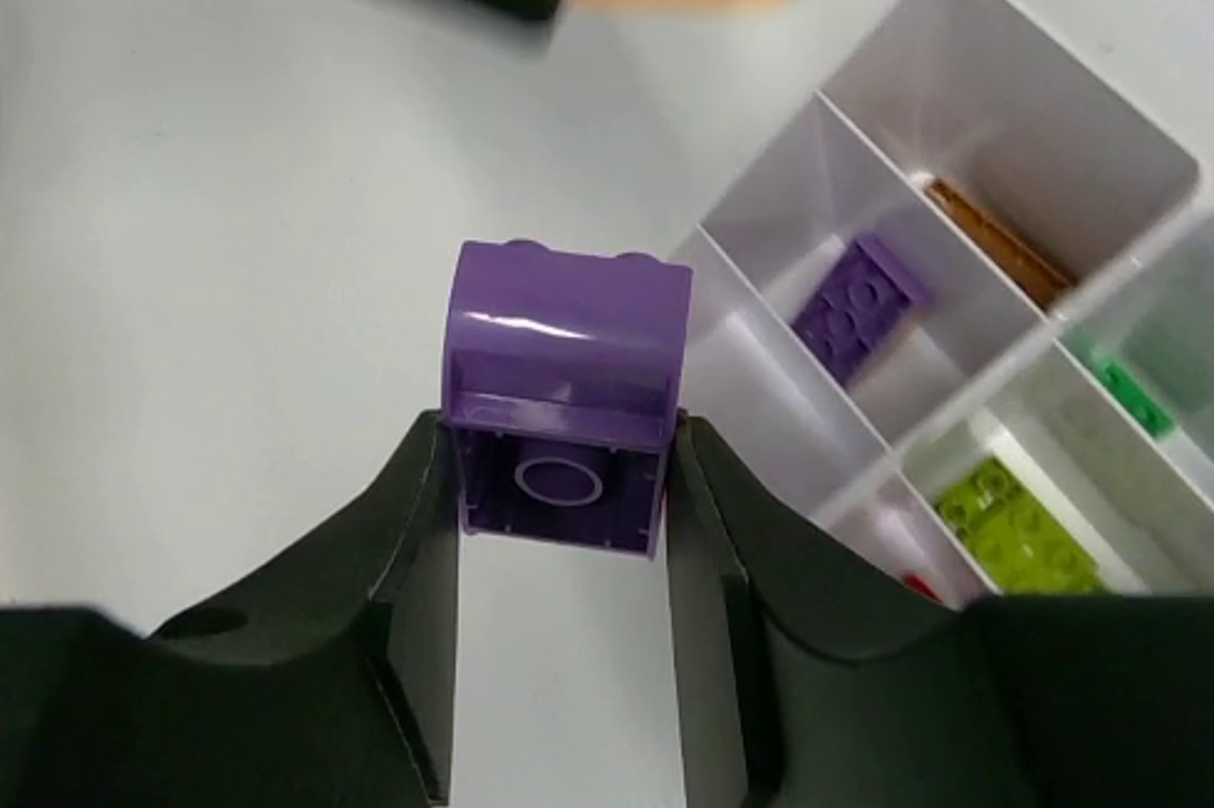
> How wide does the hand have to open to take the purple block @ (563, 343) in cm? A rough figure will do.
roughly 3 centimeters
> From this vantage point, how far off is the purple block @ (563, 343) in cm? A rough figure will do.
About 12 centimeters.
